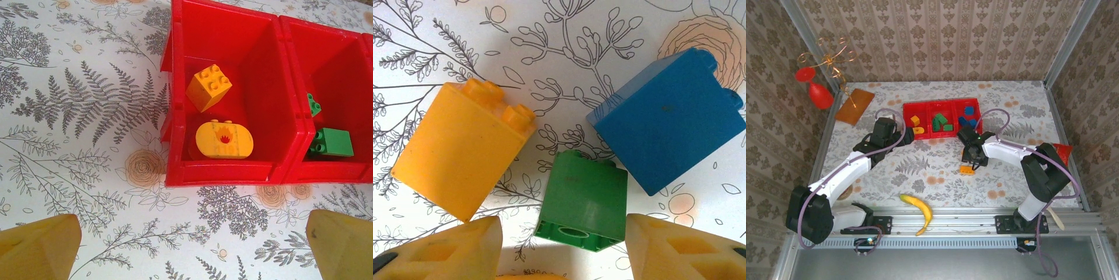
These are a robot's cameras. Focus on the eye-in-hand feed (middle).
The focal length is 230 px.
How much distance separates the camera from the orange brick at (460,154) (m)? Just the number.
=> 0.075
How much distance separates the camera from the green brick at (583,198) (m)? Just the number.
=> 0.085
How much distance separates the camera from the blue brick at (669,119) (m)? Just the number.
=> 0.071
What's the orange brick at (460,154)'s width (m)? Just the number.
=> 0.031
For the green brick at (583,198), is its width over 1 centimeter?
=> yes
